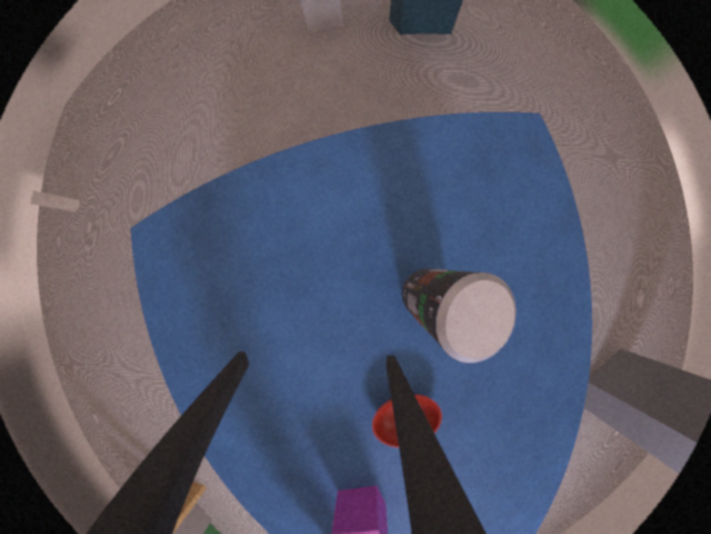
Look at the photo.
<question>what is distance of the can at (x=461, y=310) to the camera
Report lengths in inches.</question>
<answer>around 4.6 inches</answer>
<question>The box at (x=360, y=512) and the can at (x=461, y=310): distance? Report lengths in inches.</question>
<answer>around 13.0 inches</answer>
<question>Straight-line distance, pixel (x=214, y=196) to the bowl at (x=387, y=424)? Report lengths in inches.</question>
<answer>around 14.1 inches</answer>
<question>Range to the box at (x=360, y=512)? Report lengths in inches.</question>
<answer>around 8.1 inches</answer>
<question>How much is the distance from pixel (x=148, y=150) to pixel (x=222, y=267)? Report lengths in inches.</question>
<answer>around 60.8 inches</answer>
